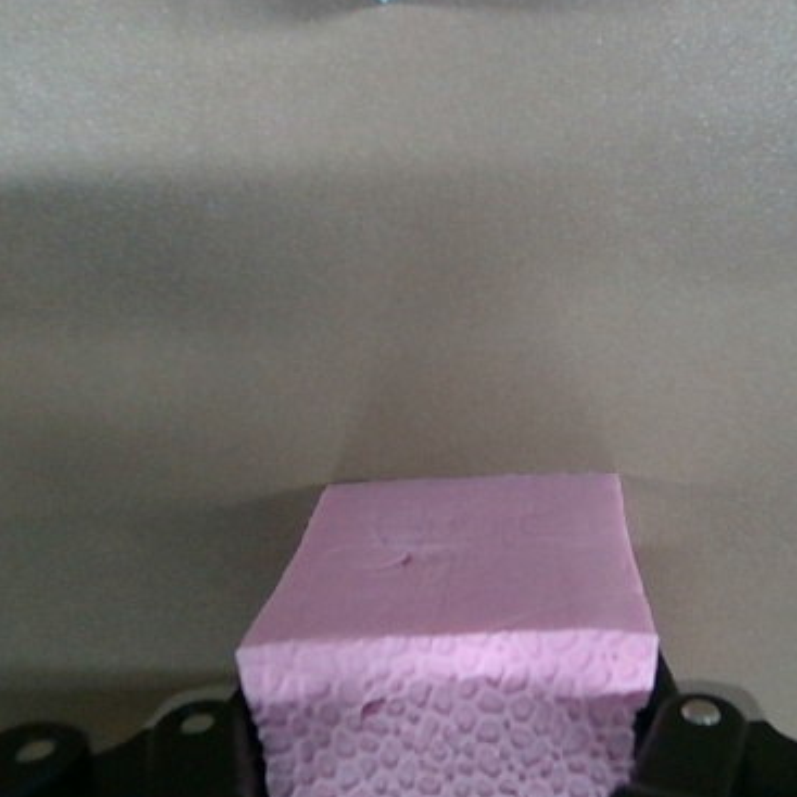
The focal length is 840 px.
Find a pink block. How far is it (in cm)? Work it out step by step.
Location: (448, 652)
Edges: (239, 661), (654, 661)
Span in pixels = 654 − 239 = 415 px
Real span ≈ 5.7 cm
Depth = focal length × real span / span in pixels = 840 × 5.7 / 415 = 11.5 cm
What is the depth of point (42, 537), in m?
0.176
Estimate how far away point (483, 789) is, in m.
0.117
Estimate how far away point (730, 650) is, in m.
0.182
